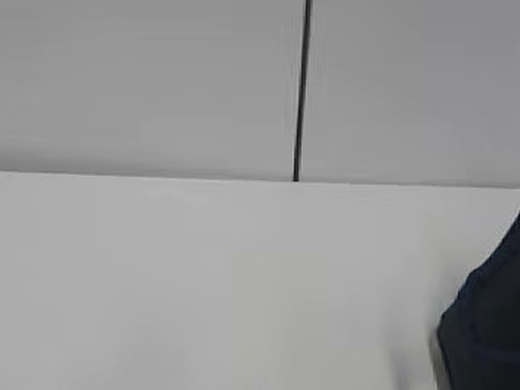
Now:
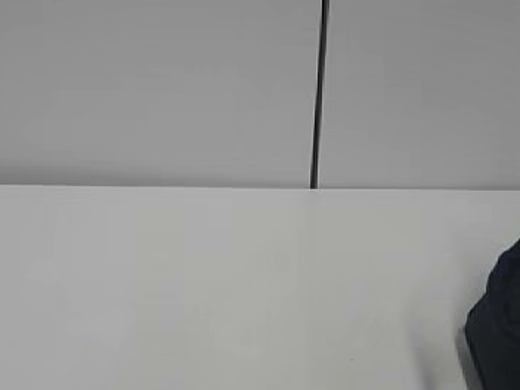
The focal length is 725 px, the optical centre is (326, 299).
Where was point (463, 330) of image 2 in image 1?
[436, 331]
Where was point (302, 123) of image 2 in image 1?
[286, 118]
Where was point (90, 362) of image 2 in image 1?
[77, 361]
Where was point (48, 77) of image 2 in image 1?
[33, 69]
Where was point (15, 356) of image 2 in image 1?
[4, 354]
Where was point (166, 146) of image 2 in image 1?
[151, 138]
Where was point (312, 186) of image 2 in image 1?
[294, 179]
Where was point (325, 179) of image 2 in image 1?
[307, 171]
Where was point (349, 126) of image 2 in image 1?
[332, 121]
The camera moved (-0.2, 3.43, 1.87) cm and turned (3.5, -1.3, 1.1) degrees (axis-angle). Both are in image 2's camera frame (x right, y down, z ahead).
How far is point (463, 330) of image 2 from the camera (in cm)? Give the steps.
Match in image 1: (436, 331)
Lens distortion: small
Without the rotation = (436, 331) rotated by (-3.5, 1.3, -1.1) degrees = (454, 373)
Parallax in y = 373 - 330 = 43 px
Pixels from centre = 373 - 299 = 74 px
Depth = (focal length × move down - pixels from centre × move ahead) / parallax = (725 × 3.43 - 74 × 1.87) / 43 = (2486.75 - 138.38) / 43 = 2348.37 / 43 = 54.6 cm
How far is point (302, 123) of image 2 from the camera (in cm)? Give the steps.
Match in image 1: (286, 118)
Lens distortion: small
Without the rotation = (286, 118) rotated by (-3.5, 1.3, -1.1) degrees = (300, 165)
Parallax in y = 165 - 123 = 42 px
Pixels from centre = 165 - 299 = -134 px
Depth = (focal length × move down - pixels from centre × move ahead) / parallax = (725 × 3.43 - (-134) × 1.87) / 42 = (2486.75 - (-250.58)) / 42 = 2737.33 / 42 = 65.2 cm
